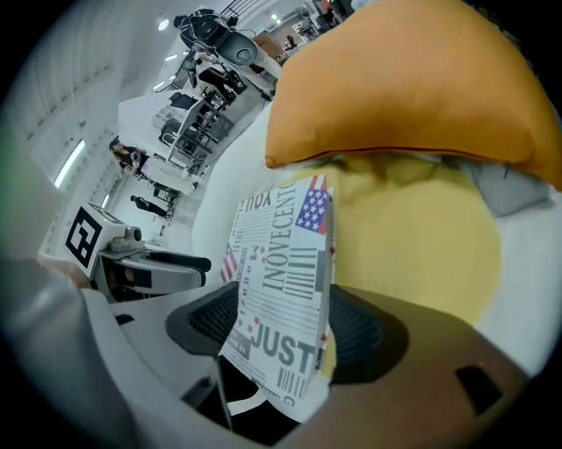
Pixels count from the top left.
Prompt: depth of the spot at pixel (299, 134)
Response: about 19.6 cm

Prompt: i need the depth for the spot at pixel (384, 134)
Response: about 11.1 cm

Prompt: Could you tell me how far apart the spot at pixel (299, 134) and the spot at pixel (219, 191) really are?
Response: about 27.1 cm

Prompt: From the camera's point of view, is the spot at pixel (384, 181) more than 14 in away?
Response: no

